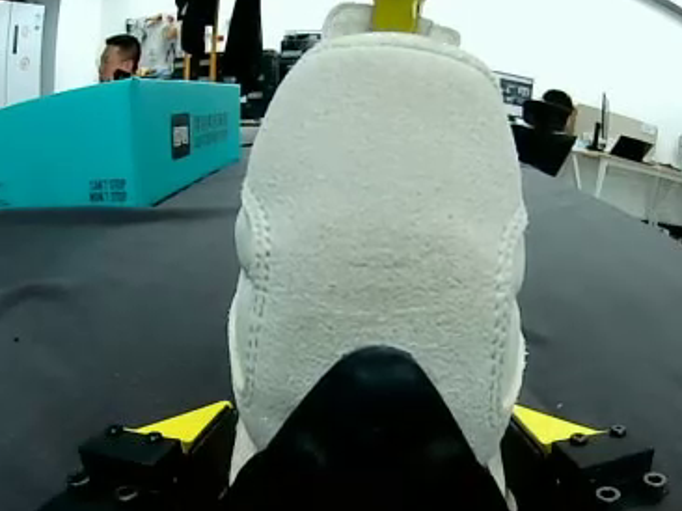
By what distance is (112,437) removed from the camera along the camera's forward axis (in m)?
0.068

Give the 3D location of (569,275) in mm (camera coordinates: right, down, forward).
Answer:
(175, 15, 267)

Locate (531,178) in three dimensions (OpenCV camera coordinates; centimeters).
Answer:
(37.7, -15.6, 70.7)

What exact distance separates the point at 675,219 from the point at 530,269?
458.8cm

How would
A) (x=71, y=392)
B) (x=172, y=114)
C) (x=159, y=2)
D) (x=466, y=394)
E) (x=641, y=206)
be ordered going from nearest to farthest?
1. (x=466, y=394)
2. (x=71, y=392)
3. (x=172, y=114)
4. (x=159, y=2)
5. (x=641, y=206)

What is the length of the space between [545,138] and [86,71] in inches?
144.80

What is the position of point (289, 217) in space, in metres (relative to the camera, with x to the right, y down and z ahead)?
(-0.010, -0.007, 0.076)

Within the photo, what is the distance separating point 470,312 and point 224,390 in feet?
0.378

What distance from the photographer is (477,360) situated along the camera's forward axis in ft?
0.239

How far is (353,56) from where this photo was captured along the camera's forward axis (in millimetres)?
76

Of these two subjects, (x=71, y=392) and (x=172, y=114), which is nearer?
(x=71, y=392)

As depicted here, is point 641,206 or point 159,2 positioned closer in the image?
point 159,2

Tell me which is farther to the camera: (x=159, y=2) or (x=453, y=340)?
(x=159, y=2)

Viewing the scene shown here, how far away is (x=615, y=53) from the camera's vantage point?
2578mm

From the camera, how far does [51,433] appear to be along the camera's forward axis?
11.1 cm

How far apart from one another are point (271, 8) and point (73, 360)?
3324mm

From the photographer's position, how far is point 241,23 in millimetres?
2021

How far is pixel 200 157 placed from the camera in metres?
0.520

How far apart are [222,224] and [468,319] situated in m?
0.305

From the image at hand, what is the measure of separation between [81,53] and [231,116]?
10.848 ft

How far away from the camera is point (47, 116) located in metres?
0.334

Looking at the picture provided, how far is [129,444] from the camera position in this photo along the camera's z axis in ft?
0.216

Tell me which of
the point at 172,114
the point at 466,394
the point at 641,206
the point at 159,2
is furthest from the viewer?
the point at 641,206
